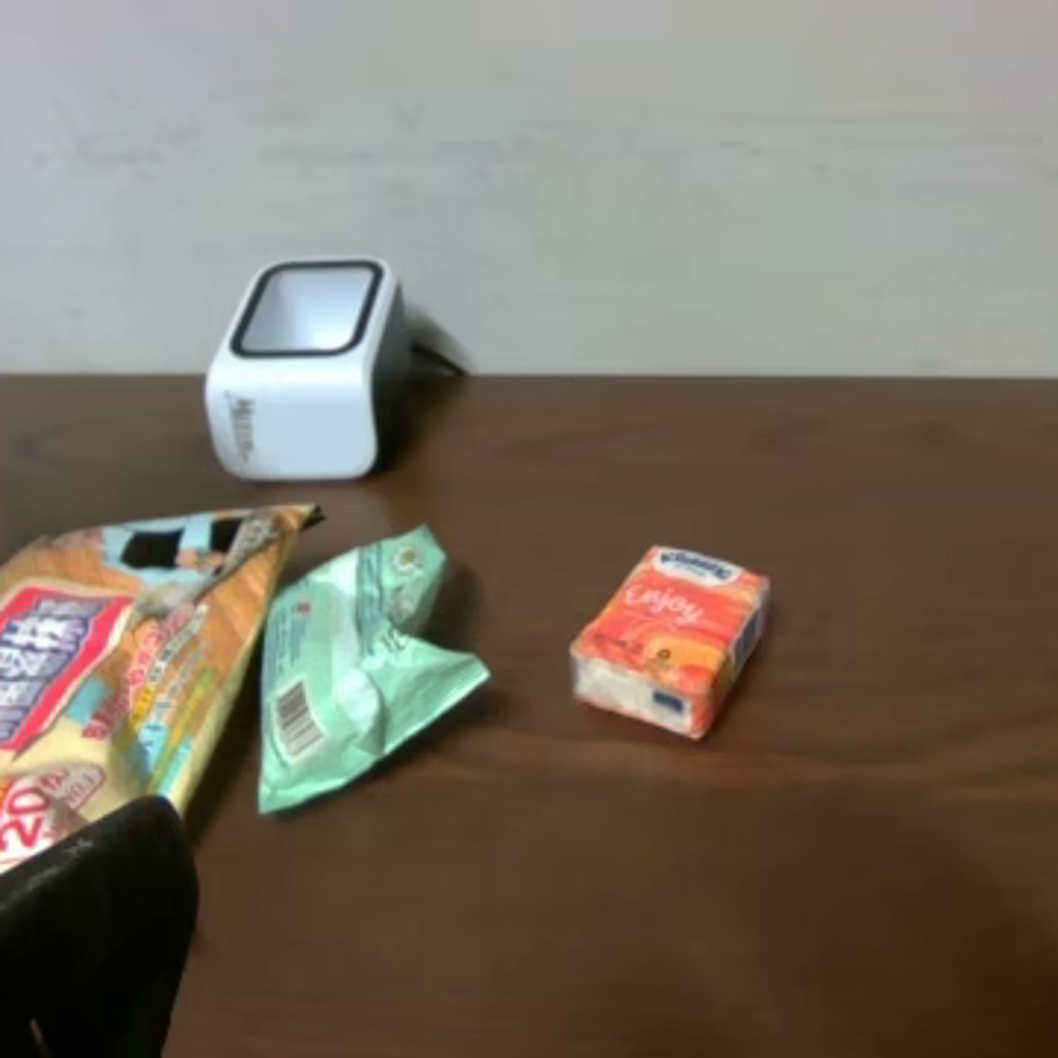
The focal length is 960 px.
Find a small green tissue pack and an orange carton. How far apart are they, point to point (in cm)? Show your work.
Small green tissue pack: pixel (362, 680), depth ≈ 31.0 cm
Orange carton: pixel (662, 648), depth ≈ 33.2 cm
Offset in the image plane ≈ 9.8 cm
Depth offset = 33.2 − 31.0 = 2.2 cm
Total distance = √(offset in the image plane² + depth offset²) = √(9.8² + 2.2²) = 10.0 cm
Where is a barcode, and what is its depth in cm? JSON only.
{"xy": [298, 733], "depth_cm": 31.0}
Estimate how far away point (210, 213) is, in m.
0.589
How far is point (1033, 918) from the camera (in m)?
0.270
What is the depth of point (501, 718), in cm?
35.0
